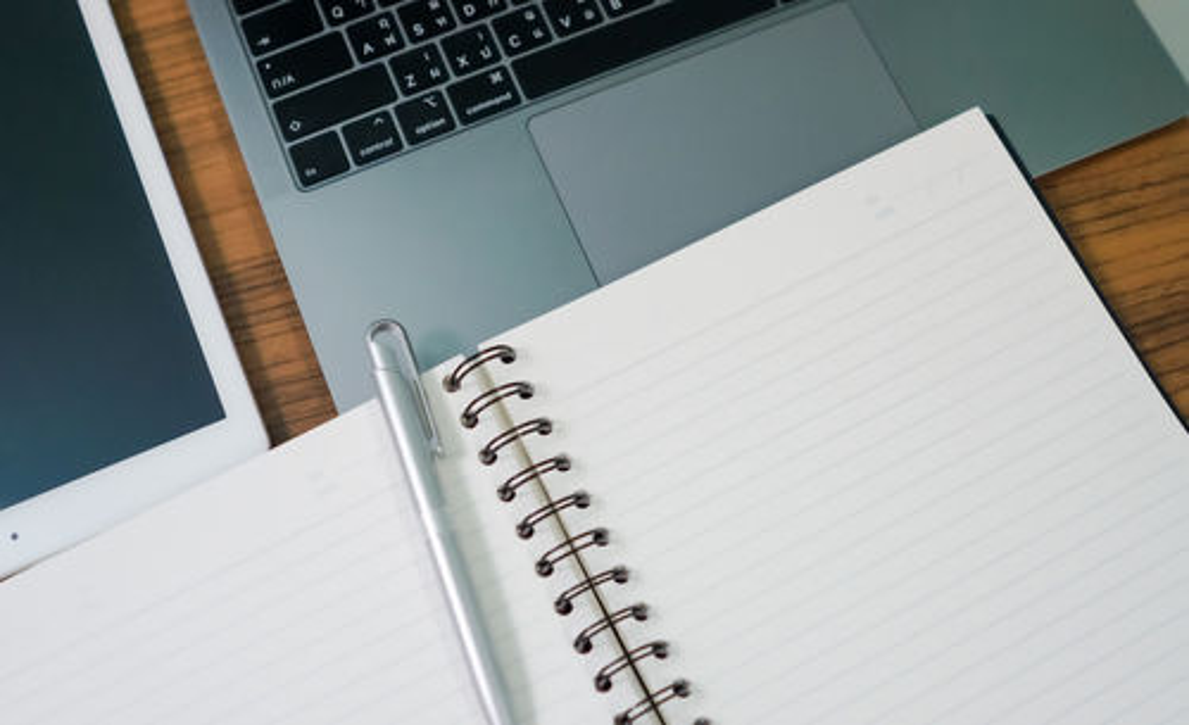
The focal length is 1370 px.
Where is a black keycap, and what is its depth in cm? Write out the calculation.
Pixel: (334, 103)
Edges: (279, 122), (391, 82)
Size in pixels = √((391 − 279)² + (122 − 82)²) = 119 px
Real size ≈ 3.9 cm
Distance from the camera = focal length × real size / size in pixels = 1370 × 3.9 / 119 = 44.9 cm
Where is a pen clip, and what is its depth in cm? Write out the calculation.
Pixel: (403, 364)
Edges: (376, 322), (443, 452)
Size in pixels = √((443 − 376)² + (452 − 322)²) = 146 px
Real size ≈ 4.5 cm
Distance from the camera = focal length × real size / size in pixels = 1370 × 4.5 / 146 = 42.2 cm
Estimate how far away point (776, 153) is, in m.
0.443
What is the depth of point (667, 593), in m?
0.388
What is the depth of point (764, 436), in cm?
39.7
